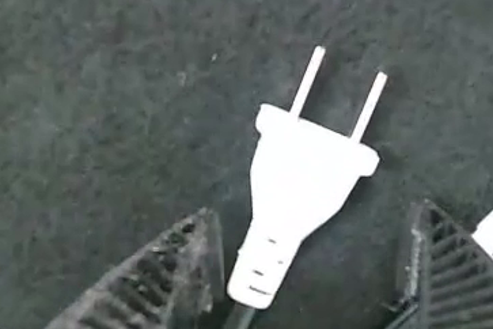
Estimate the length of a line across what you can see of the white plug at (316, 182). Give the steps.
True span: about 2.0 cm
Edge pixels: (250, 171), (352, 188)
Span in the image = sqrt((352 - 250)^2 + (188 - 171)^2) = 103 px
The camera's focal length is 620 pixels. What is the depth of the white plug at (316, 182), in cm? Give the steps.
Distance from the camera = focal length * true span / span in the image = 620 * 2.0 / 103 = 12.0 cm
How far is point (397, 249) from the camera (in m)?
0.13
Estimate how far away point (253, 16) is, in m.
0.12
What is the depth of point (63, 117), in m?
0.12
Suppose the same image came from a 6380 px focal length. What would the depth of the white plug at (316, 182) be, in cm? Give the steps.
Distance from the camera = focal length * true span / span in the image = 6380 * 2.0 / 103 = 123.9 cm
